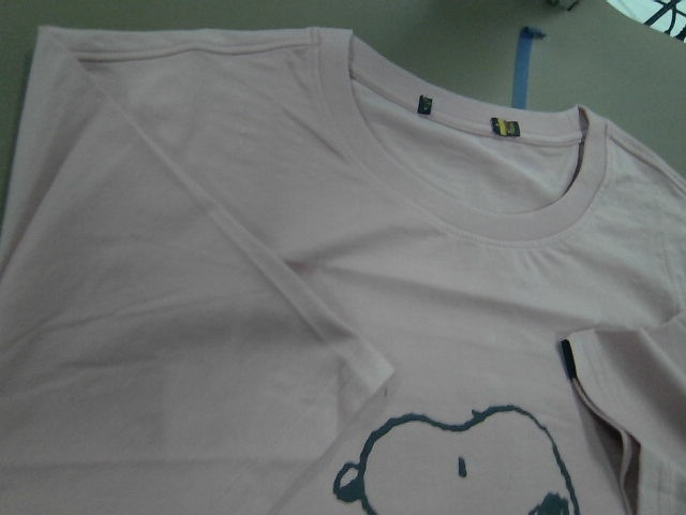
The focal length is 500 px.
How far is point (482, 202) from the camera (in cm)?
27.7
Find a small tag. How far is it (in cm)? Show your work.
Pixel: (504, 128)
Endpoints: (492, 126), (519, 129)
Size in pixels = sqrt((519 - 492)**2 + (129 - 126)**2) = 27 px
True size ~ 1.6 cm
Distance from the camera = focal length * true size / size in pixels = 500 * 1.6 / 27 = 29.6 cm
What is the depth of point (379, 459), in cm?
21.8
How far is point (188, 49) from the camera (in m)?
0.25
